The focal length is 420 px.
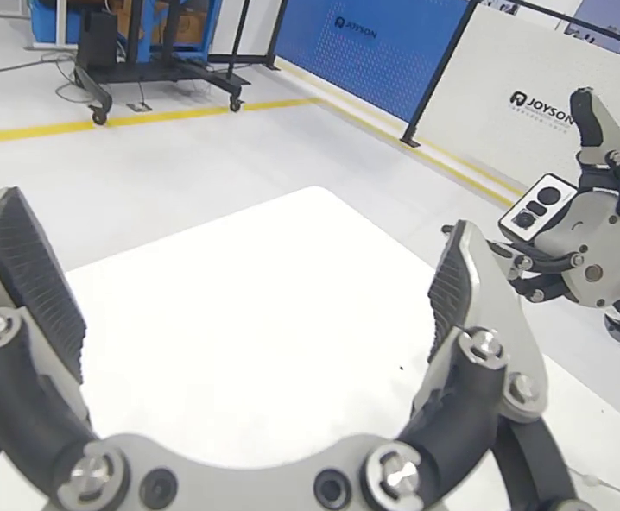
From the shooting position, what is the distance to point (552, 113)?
264.8cm

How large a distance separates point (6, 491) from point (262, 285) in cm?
32.2

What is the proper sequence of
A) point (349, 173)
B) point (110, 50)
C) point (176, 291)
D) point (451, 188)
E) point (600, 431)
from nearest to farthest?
point (176, 291) → point (600, 431) → point (110, 50) → point (349, 173) → point (451, 188)

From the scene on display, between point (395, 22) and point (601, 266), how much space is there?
3108mm

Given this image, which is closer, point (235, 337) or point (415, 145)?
point (235, 337)

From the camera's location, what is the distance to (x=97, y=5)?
2355mm

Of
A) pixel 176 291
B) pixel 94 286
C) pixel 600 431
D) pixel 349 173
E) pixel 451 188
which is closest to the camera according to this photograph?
pixel 94 286

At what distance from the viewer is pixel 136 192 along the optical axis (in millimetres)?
1610

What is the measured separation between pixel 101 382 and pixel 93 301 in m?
0.093

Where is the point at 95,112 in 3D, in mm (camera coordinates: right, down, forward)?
(-1052, -696, 1846)

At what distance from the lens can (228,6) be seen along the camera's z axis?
2.745 metres

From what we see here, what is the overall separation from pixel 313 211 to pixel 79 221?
1.072 meters

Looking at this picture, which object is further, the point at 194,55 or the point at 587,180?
the point at 194,55

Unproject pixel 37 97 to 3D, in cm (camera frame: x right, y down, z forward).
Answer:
(-140.8, -80.7, 188.1)

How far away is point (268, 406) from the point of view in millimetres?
410

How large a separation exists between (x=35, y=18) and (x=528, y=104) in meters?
3.276

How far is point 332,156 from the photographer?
2.509 metres

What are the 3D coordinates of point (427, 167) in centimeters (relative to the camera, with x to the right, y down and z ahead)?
(81.2, -60.7, 291.8)

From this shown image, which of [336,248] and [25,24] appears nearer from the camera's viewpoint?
[336,248]

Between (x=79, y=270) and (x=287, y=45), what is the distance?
3.454m

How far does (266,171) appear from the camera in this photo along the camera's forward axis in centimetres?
210.6

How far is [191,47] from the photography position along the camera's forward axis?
278.1cm

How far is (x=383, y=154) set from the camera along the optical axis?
283.3cm
